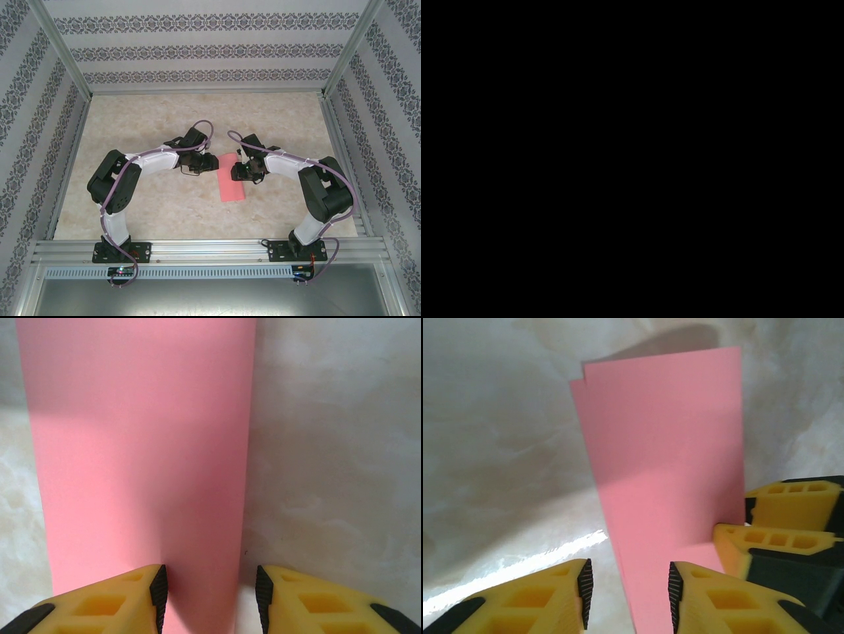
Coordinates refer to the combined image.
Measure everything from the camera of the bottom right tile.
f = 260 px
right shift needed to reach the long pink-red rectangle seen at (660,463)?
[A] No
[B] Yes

[B]

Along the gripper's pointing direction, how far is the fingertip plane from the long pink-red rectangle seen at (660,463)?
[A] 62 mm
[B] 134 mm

[A]

